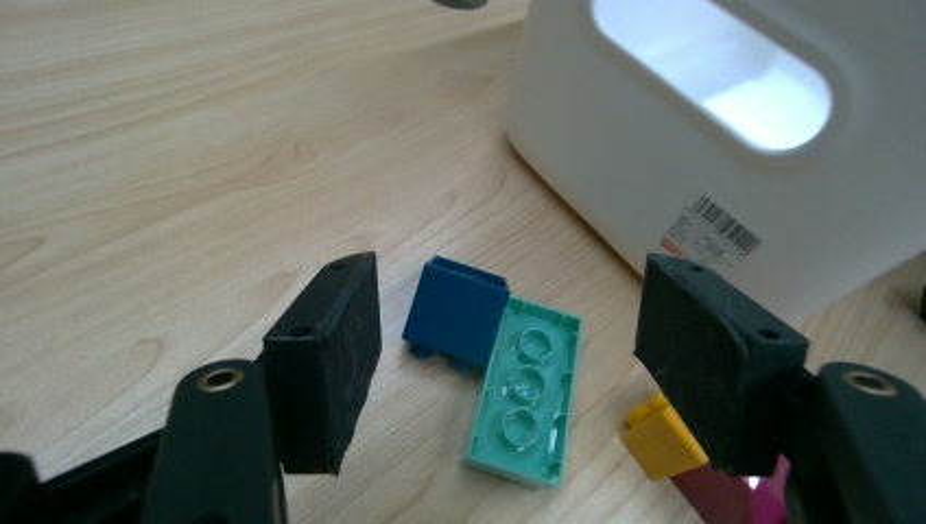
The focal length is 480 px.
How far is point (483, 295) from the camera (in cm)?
16.5
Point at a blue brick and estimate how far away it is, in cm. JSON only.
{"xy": [455, 313], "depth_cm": 16.6}
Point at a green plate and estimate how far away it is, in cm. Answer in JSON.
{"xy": [523, 389], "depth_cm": 17.1}
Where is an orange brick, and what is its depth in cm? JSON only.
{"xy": [658, 435], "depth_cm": 15.7}
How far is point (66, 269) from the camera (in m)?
0.172
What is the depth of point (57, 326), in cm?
16.1
